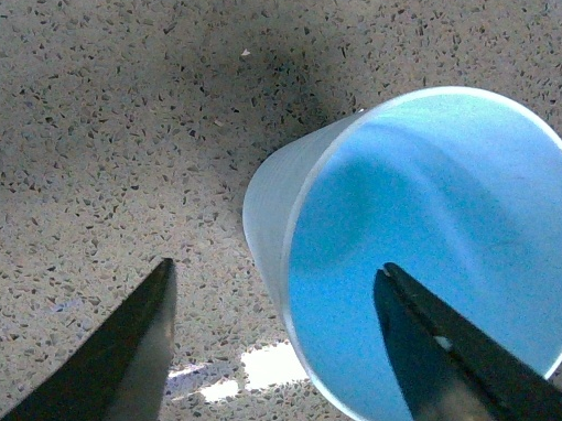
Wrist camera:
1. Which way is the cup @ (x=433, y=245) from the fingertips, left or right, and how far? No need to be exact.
56 mm to the right
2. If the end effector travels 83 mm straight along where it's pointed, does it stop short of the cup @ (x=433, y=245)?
no
